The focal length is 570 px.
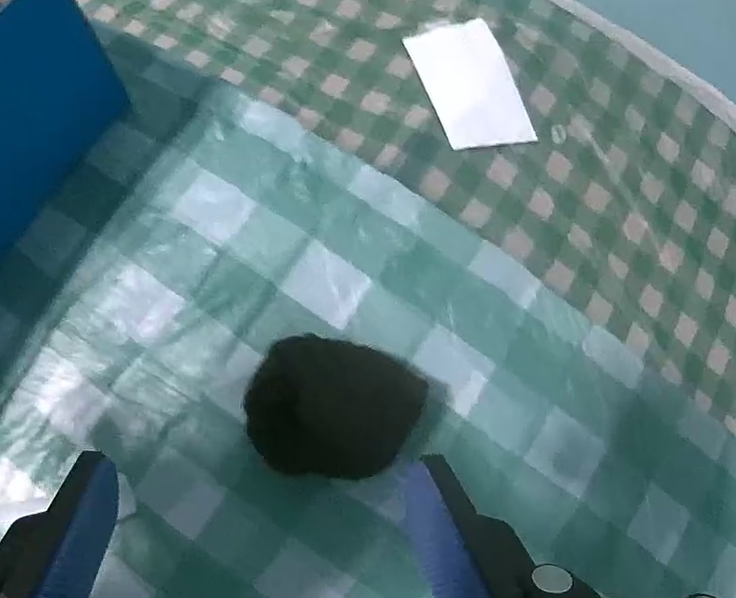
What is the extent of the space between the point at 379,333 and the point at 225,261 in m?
0.08

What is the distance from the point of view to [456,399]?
256 mm

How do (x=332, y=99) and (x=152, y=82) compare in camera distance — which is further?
(x=332, y=99)

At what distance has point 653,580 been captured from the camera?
0.24m

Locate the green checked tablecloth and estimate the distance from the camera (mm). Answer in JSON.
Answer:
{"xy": [609, 240], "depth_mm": 647}

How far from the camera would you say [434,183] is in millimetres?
631

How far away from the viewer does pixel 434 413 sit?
0.831 ft

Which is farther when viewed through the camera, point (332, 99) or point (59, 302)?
point (332, 99)

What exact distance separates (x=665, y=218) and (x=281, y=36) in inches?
21.54

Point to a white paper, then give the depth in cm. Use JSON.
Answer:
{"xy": [468, 85], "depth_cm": 66.6}

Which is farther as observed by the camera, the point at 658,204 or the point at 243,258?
the point at 658,204

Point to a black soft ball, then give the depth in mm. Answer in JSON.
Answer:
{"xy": [329, 412], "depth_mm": 208}

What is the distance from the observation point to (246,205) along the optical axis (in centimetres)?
27.2

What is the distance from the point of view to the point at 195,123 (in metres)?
0.28

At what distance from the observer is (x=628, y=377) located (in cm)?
26.3

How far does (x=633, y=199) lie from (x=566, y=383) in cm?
49.7

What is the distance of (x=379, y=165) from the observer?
2.092ft

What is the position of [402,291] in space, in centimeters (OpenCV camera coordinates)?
(1.6, -0.3, 26.6)

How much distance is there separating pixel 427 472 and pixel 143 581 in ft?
0.61

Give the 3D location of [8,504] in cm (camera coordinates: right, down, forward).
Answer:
(-17.2, 10.1, 22.5)
